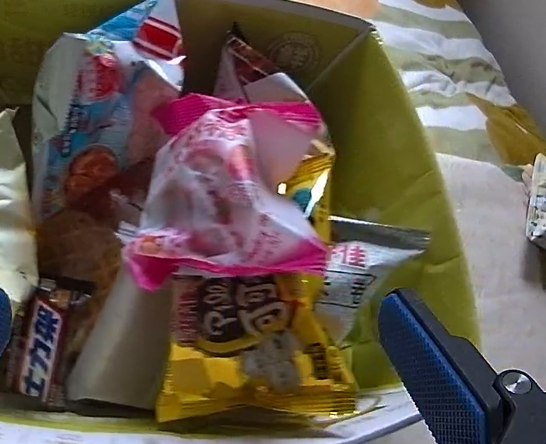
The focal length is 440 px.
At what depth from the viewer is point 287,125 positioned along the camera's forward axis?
0.648 feet

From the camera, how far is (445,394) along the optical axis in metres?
0.081

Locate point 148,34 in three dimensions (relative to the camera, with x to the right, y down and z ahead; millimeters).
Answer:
(-71, -109, 231)

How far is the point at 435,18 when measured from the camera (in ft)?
3.145

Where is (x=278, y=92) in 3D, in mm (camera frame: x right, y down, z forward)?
(4, -81, 267)

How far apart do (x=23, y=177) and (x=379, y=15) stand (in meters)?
0.886

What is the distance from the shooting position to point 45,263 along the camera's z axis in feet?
0.734

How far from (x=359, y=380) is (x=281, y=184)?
6.40 inches

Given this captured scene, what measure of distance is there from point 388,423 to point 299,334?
2.44 inches

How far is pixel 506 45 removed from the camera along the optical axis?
1083 mm

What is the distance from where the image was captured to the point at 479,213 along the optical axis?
43.8cm

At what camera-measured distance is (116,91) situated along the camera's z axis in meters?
0.192

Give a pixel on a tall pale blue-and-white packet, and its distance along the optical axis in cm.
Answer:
(91,107), 18.8 cm

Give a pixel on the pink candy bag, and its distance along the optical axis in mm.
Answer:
(222, 192), 168 mm

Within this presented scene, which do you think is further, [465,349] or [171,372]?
[171,372]

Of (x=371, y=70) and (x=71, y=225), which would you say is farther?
(x=371, y=70)

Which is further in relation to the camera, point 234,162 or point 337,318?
point 337,318

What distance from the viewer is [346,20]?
0.288 meters

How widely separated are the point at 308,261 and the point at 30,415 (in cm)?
15.8

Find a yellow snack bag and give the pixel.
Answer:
[254, 355]
